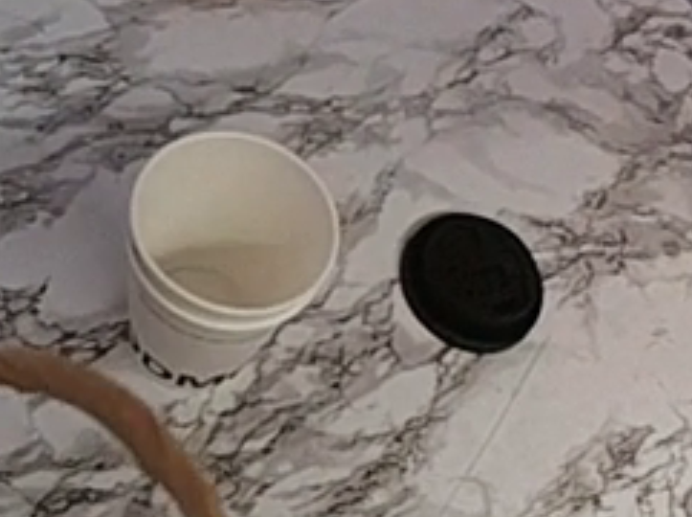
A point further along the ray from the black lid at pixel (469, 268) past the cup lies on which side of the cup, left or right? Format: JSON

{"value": "left"}

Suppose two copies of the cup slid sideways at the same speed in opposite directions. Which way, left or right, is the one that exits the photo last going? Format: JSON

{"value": "right"}

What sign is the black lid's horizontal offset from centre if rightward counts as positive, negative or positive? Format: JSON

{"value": "positive"}

